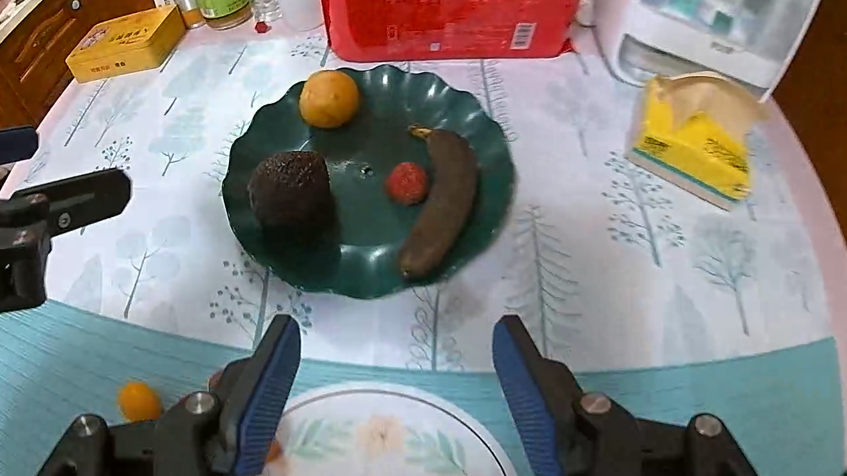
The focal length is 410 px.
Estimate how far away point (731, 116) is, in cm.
28.8
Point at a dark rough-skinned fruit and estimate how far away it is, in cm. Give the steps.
Pixel: (290, 191)
Opposite edges: (248, 191), (330, 191)
Apparent size = 330 - 248 = 82 px
Physical size ≈ 6.1 cm
Depth = focal length · physical size / apparent size = 410 · 6.1 / 82 = 30.5 cm
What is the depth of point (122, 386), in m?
0.228
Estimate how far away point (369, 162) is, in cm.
35.1
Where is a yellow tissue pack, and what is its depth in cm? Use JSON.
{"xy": [691, 143], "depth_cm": 30.3}
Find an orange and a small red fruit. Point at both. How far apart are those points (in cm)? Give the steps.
Orange: pixel (329, 98), depth ≈ 33.8 cm
Small red fruit: pixel (408, 182), depth ≈ 31.0 cm
Gap across the image ≈ 10.1 cm
Depth gap = 33.8 - 31.0 = 2.8 cm
Straight-line distance = √(gap across the image² + depth gap²) = √(10.1² + 2.8²) = 10.5 cm
